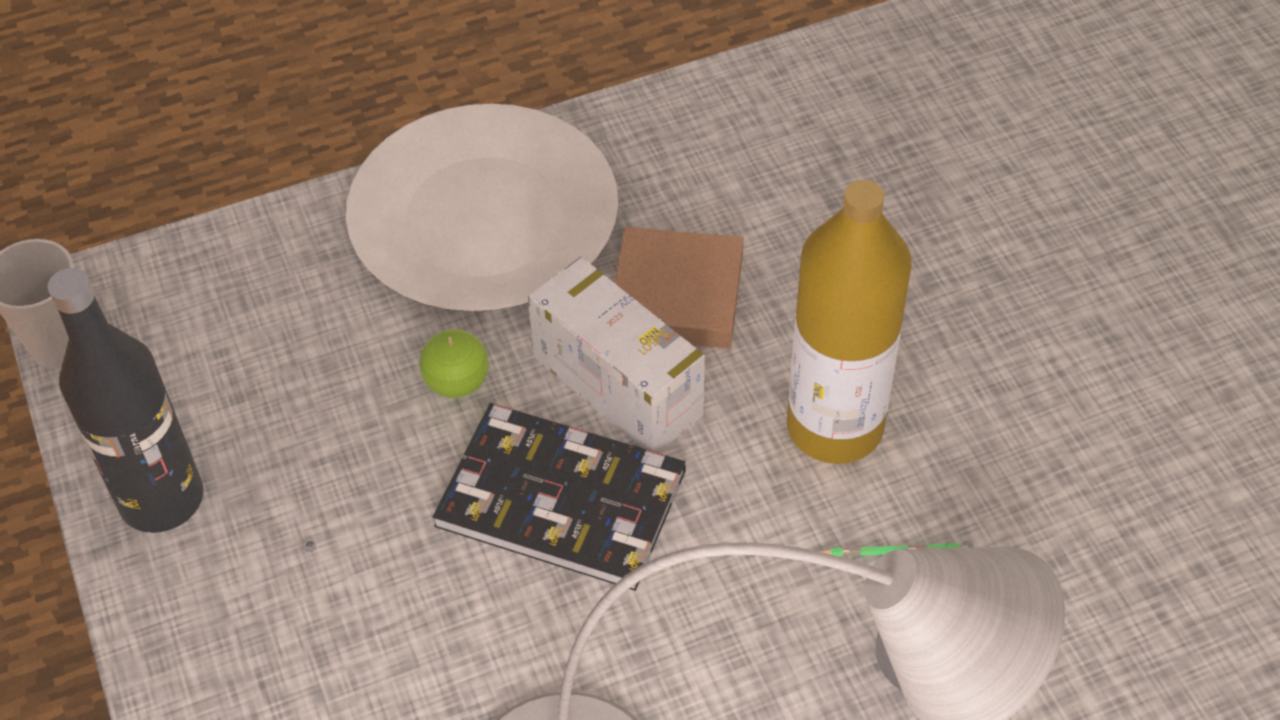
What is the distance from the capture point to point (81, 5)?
2902 mm

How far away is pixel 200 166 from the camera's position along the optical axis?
106.14 inches

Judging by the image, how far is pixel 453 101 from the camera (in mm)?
2765

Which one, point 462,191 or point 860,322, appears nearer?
point 860,322

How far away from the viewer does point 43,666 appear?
2220mm

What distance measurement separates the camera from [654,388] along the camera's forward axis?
5.084 ft

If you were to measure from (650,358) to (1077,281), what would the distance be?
1.452 feet

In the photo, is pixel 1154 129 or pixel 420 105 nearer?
pixel 1154 129

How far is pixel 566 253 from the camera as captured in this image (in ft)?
5.722

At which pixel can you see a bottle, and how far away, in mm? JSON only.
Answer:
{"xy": [847, 329], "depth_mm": 1453}

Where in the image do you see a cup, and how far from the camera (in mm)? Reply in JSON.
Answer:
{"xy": [30, 287], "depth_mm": 1673}

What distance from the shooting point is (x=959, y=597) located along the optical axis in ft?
3.596

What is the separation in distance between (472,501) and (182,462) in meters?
0.247

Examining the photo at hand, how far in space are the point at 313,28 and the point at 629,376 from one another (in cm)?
149.8

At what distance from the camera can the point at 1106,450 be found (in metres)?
1.617

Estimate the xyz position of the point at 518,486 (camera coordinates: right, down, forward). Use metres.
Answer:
(-0.106, 0.110, 1.585)

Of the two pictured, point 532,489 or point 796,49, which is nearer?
point 532,489

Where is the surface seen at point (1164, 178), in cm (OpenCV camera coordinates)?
(51.9, -18.0, 180.3)

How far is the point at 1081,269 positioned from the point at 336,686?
79.5 cm
